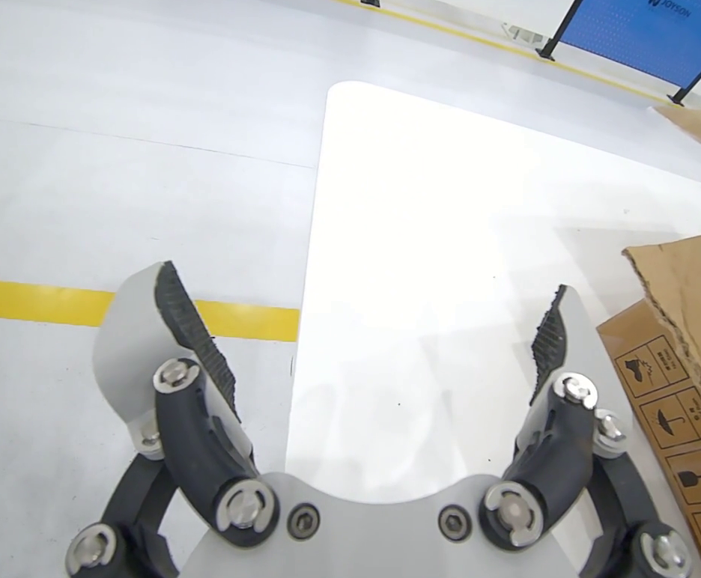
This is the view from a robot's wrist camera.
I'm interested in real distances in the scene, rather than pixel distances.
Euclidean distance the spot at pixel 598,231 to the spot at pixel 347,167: 0.29 m
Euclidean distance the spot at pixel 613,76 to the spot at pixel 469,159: 3.49 m
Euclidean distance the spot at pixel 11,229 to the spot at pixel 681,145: 3.69 m
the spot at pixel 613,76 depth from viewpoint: 2.68 m
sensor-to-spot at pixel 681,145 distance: 2.31 m
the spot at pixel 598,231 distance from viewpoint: 0.38 m
